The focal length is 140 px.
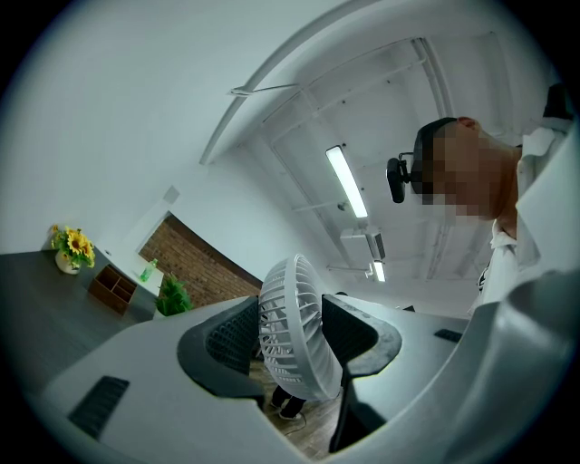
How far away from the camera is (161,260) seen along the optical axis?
1441 mm

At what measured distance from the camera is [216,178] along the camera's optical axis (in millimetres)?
1930

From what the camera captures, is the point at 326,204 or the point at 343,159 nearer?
the point at 343,159

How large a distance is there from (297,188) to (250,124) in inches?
54.34

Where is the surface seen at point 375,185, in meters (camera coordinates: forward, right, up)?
(2.066, 1.482, 0.785)

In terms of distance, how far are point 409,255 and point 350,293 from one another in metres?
2.548

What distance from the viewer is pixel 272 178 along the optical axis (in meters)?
2.680

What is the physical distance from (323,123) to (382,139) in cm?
88.2

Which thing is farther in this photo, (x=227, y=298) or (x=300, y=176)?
(x=300, y=176)

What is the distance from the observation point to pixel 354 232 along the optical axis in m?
2.545

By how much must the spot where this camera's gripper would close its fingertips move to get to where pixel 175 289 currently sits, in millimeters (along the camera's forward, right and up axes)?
(416, -557, -230)

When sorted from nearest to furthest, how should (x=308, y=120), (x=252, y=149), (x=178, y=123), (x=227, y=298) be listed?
(x=178, y=123) < (x=308, y=120) < (x=227, y=298) < (x=252, y=149)

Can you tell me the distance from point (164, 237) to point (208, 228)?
0.640 meters

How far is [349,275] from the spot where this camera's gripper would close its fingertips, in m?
4.918

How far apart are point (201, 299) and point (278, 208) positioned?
2.145 meters

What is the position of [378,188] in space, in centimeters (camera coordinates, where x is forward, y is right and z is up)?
(207.5, 154.1, 74.4)

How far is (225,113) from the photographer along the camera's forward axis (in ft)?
2.892

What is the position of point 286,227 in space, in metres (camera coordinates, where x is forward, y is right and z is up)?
(2.955, -0.046, 0.089)

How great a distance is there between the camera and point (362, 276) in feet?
13.515

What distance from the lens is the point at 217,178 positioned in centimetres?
194.0

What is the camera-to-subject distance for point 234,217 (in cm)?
214.5

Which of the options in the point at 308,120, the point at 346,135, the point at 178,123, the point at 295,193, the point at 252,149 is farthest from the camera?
the point at 295,193

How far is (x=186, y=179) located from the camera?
147.9 centimetres

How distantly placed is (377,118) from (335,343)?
233.7 centimetres

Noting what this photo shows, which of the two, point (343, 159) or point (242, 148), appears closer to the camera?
point (343, 159)

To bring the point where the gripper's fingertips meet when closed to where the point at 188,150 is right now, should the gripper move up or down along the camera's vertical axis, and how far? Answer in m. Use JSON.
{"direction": "up", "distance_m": 0.785}

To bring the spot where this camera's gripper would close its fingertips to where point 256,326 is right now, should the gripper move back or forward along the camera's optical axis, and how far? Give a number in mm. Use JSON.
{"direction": "back", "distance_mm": 24}
